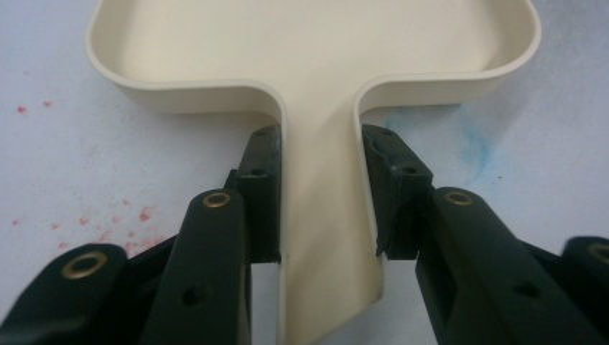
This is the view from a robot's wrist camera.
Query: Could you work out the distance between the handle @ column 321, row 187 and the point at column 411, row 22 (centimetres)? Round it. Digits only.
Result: 8
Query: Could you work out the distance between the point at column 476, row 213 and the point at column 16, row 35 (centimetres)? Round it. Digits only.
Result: 22
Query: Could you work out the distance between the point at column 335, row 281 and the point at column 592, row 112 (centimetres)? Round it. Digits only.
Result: 14
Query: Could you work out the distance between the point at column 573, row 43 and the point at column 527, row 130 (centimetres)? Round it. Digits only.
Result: 5
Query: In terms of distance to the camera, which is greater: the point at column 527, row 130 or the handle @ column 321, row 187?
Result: point at column 527, row 130
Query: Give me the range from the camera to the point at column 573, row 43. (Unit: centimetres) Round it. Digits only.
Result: 15
